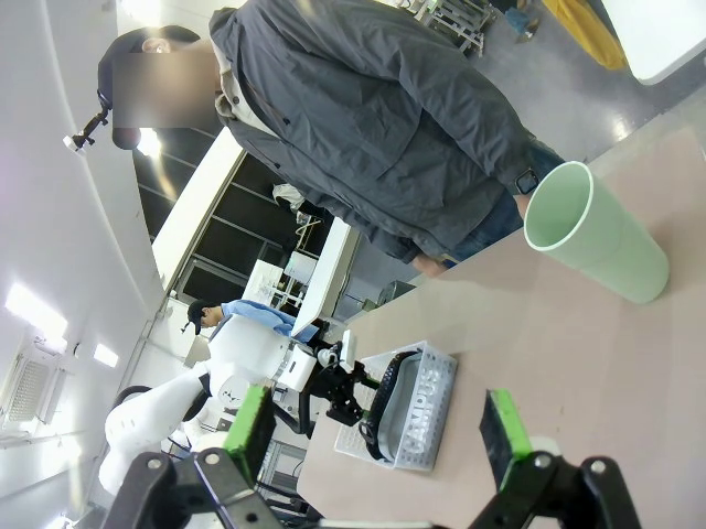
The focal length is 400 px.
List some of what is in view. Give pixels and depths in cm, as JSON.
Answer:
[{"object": "basket", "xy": [438, 374], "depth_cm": 66.2}, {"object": "cup", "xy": [596, 243], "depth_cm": 29.4}]

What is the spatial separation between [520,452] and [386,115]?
64.4 centimetres

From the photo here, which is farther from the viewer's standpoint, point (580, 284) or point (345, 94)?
point (345, 94)

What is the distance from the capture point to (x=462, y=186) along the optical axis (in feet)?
2.323

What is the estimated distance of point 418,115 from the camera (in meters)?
0.652

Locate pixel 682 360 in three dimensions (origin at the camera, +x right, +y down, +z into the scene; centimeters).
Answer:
(31.3, 7.8, 27.5)

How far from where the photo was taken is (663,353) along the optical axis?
0.990 ft

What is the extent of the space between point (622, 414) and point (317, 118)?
25.03 inches

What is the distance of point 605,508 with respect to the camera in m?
0.070

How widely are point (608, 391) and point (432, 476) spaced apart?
414mm

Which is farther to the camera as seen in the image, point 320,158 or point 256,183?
point 256,183

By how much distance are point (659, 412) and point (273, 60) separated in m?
0.734

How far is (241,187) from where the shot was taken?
5235 millimetres

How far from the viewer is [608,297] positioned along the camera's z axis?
1.344 feet

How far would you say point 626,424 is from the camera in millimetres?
316

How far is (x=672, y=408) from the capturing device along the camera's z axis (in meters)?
0.267

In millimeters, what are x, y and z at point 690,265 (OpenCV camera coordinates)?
(341, -12, 294)

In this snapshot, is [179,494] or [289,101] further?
[289,101]
